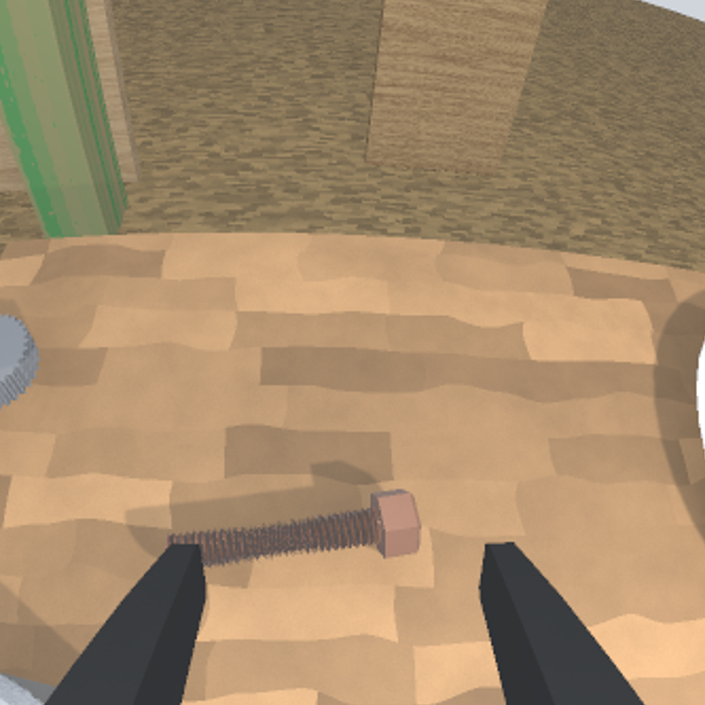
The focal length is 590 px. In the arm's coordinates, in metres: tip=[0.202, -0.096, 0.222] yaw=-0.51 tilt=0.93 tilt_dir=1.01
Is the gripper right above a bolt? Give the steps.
Bolt: pixel (331, 532)
Where the gripper would land if lowered straight down: (321, 656)
Gap right in the image ≈ 0.003 m
Gap up in the image ≈ 0.048 m
Image right, in the arm's axes = (cos(yaw), sin(yaw)) = (cos(-0.51), sin(-0.51)) = (0.873, -0.488)
Image up, in the arm's axes = (-sin(yaw), cos(yaw)) = (0.488, 0.873)
Move = gap right × image right + gap up × image up = 0.003 × (0.873, -0.488) + 0.048 × (0.488, 0.873) = (0.026, 0.040) m
Goal = tip + move = (0.202, -0.096) + (0.026, 0.040) = (0.228, -0.056) m
Length of the move = √(0.026² + 0.040²) = 0.048 m
Lined up (within 0.02 m)? 0.048 ≥ 0.02, so no
